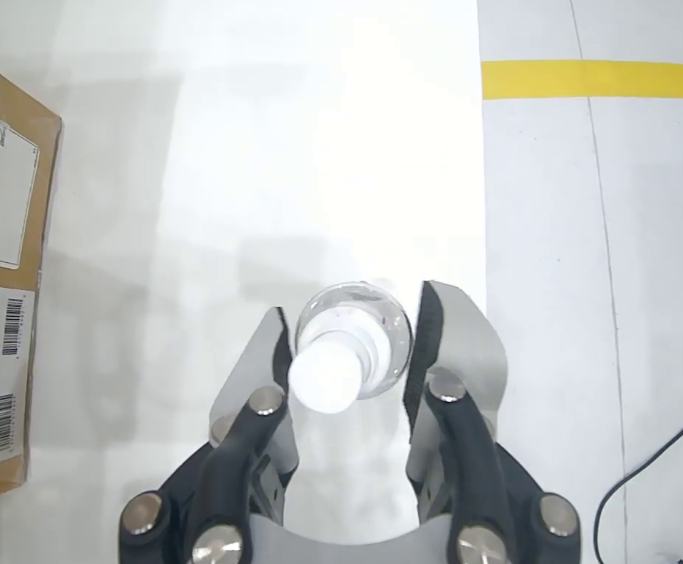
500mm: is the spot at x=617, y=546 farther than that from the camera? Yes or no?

Yes

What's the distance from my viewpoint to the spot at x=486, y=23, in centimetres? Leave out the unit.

90.1

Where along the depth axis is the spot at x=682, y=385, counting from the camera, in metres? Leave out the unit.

0.773

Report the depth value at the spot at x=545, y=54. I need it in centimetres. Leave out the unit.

88.9

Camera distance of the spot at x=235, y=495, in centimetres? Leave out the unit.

7.2

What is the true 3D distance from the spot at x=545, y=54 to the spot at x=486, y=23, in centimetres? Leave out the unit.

17.8

